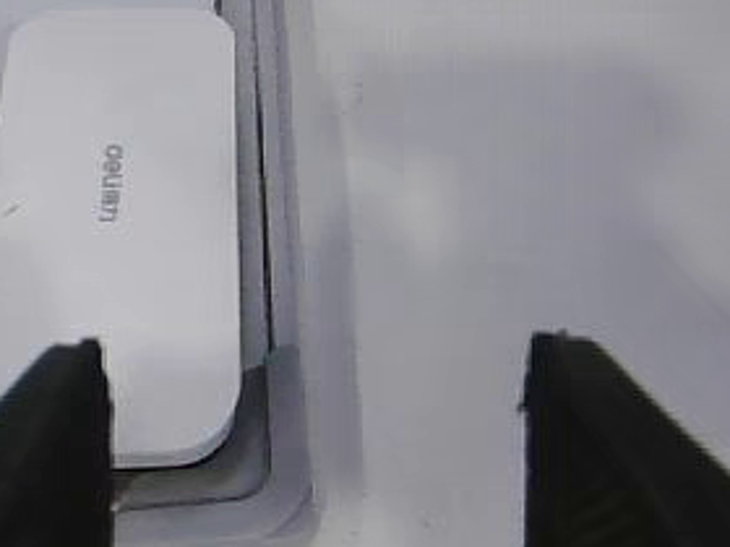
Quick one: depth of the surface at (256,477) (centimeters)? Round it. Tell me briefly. Along the camera's viewing axis, the surface at (256,477) is 30 cm out.
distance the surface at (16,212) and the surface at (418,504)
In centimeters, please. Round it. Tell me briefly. The 3D distance between the surface at (16,212) and the surface at (418,504) comes to 12 cm.
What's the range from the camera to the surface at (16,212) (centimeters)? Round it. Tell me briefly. The surface at (16,212) sits 30 cm from the camera.
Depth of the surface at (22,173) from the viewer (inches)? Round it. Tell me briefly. Seen from the camera, the surface at (22,173) lies at a depth of 12 in.
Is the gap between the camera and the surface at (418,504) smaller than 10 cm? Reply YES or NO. NO
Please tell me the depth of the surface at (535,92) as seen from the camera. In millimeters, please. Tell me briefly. The surface at (535,92) lies at roughly 382 mm from the camera.
